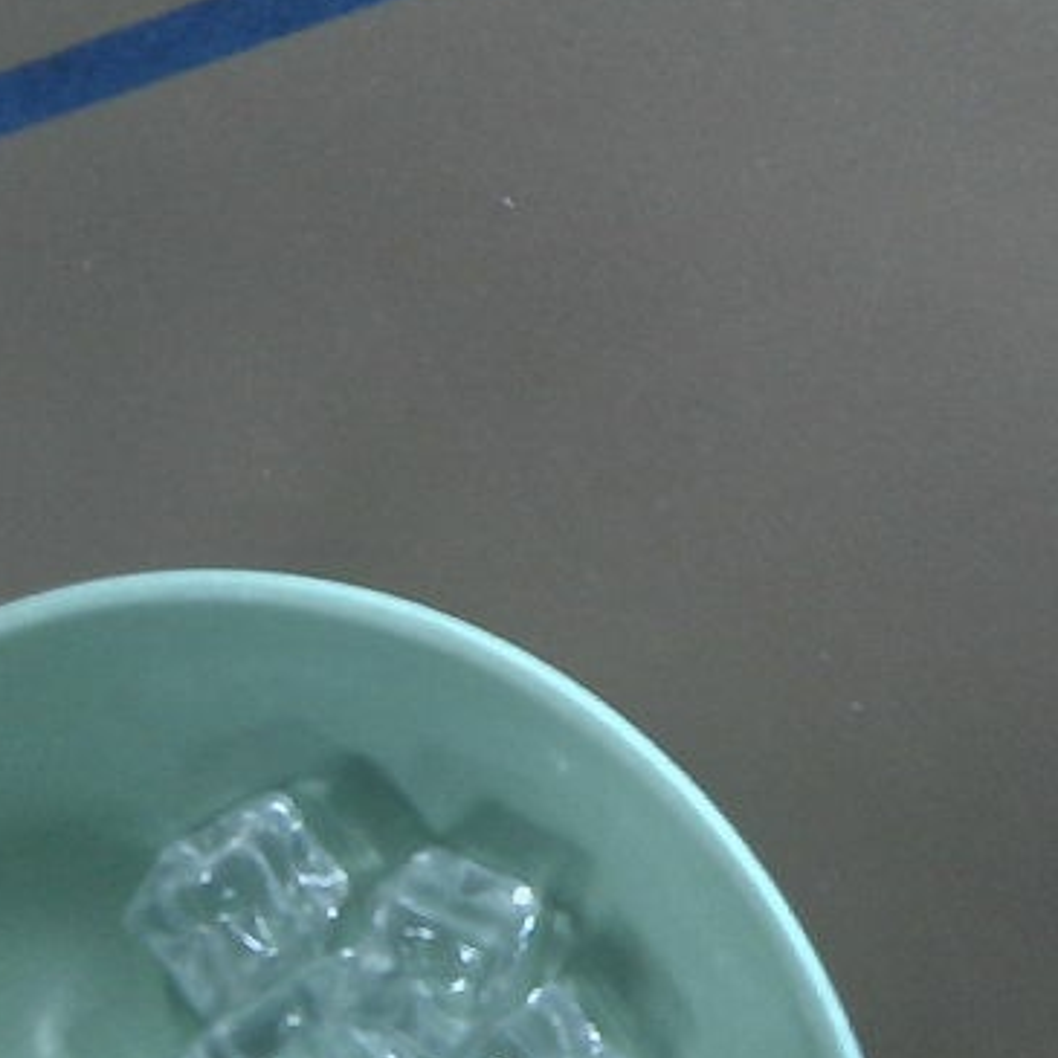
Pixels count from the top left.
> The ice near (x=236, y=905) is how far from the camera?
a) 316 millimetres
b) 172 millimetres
b)
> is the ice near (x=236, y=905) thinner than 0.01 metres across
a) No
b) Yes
a)
